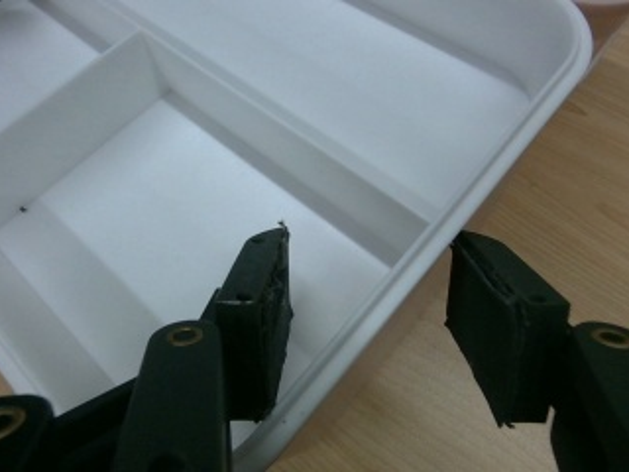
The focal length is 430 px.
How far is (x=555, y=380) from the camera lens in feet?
0.217

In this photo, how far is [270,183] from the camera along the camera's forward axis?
0.387 ft

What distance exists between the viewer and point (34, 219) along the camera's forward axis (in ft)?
0.400

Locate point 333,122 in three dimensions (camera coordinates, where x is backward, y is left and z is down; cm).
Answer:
(-12.5, -0.6, -3.3)

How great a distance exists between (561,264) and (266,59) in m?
0.172

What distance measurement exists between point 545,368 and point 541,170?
20.1 centimetres

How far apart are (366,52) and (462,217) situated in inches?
3.26

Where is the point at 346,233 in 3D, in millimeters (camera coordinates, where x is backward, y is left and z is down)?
(-108, -8, -1)

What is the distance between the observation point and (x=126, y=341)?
101 millimetres

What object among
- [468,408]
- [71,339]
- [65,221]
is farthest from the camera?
[468,408]

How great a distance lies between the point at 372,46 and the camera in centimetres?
13.9

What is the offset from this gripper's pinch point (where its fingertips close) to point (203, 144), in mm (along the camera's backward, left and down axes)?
(-17, 47, -34)

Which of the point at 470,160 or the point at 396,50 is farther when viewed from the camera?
the point at 396,50

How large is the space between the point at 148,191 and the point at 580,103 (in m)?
0.255

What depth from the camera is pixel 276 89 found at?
0.137 m

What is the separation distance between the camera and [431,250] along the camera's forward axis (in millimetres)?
76

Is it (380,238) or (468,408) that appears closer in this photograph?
(380,238)

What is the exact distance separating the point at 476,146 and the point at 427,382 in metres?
0.125

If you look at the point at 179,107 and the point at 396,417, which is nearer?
the point at 179,107

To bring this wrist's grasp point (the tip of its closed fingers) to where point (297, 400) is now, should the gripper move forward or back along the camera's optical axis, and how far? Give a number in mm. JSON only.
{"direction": "back", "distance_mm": 44}

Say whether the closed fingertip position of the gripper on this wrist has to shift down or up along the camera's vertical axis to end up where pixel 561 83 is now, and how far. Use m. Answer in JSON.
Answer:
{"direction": "up", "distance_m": 0.039}

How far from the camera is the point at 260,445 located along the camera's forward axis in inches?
2.62

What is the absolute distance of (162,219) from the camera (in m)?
0.117

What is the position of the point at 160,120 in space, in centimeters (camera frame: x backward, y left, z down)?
(-13.7, 4.9, -3.6)

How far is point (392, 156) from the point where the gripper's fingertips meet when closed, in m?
0.029

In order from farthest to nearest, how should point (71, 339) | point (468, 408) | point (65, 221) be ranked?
point (468, 408)
point (65, 221)
point (71, 339)

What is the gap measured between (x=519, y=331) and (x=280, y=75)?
0.110m
